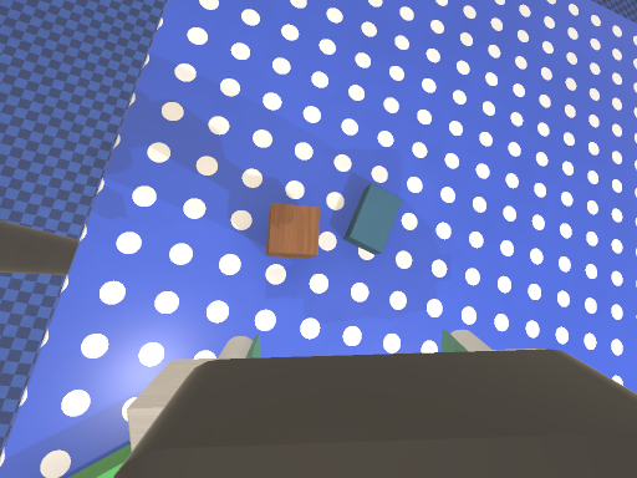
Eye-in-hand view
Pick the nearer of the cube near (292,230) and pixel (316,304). cube near (292,230)
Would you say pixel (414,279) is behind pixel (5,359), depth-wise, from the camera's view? no
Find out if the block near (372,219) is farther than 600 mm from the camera no
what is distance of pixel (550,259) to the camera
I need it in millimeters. 297
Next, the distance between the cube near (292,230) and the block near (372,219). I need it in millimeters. 72
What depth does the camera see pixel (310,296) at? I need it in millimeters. 235
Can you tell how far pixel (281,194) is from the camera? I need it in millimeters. 241
